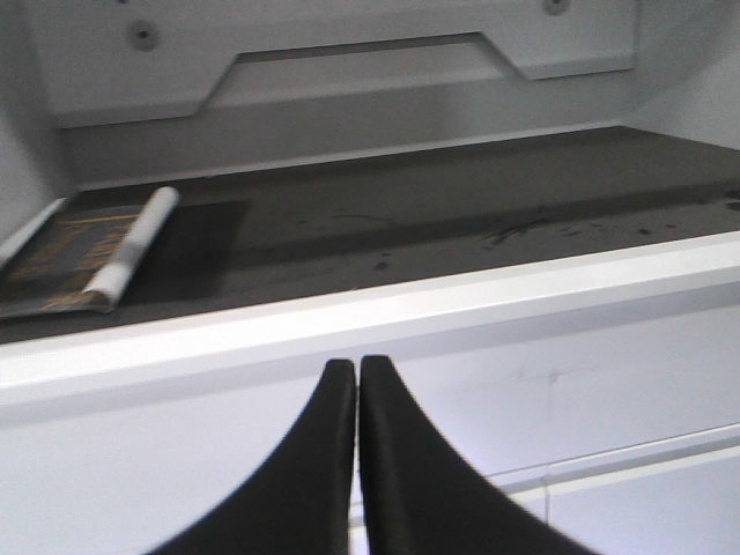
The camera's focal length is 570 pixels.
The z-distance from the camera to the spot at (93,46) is 112.6 cm.
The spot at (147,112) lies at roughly 119.6 cm from the camera.
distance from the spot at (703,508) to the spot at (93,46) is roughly 124.7 cm
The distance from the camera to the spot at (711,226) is 71.2 cm.
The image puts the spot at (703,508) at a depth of 68.3 cm.
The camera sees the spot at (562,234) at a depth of 72.8 cm.
